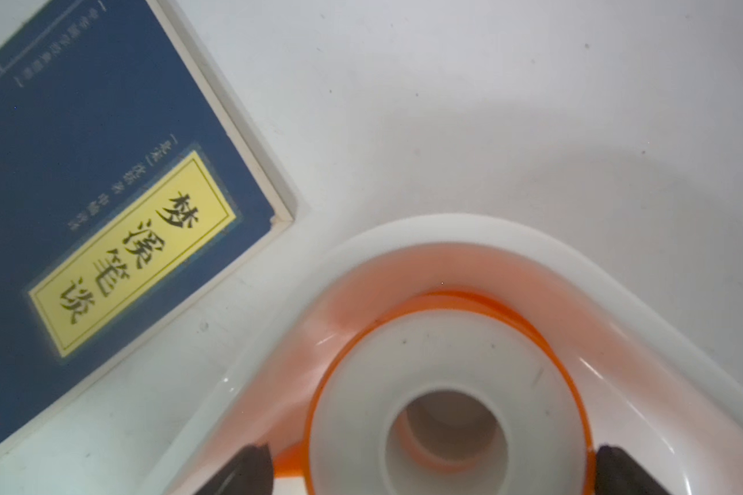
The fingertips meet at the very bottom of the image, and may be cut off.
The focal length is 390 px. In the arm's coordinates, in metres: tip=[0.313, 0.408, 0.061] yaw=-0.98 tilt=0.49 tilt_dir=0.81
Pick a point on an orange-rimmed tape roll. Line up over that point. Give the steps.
Orange-rimmed tape roll: pixel (441, 346)
Spot straight below the gripper: (429, 451)
Offset right in the image ~ 0.004 m
Offset up in the image ~ 0.027 m
Image right, in the arm's axes = (cos(yaw), sin(yaw)) = (cos(-0.98), sin(-0.98)) = (0.557, -0.830)
Image up, in the arm's axes = (-sin(yaw), cos(yaw)) = (0.830, 0.557)
Move = offset right * image right + offset up * image up = 0.004 * (0.557, -0.830) + 0.027 * (0.830, 0.557) = (0.025, 0.012) m
Goal = tip + move = (0.313, 0.408) + (0.025, 0.012) = (0.338, 0.420) m
Distance to move = sqrt(0.025**2 + 0.012**2) = 0.028 m
Lined up already (within 0.02 m)? 0.028 >= 0.02, so no
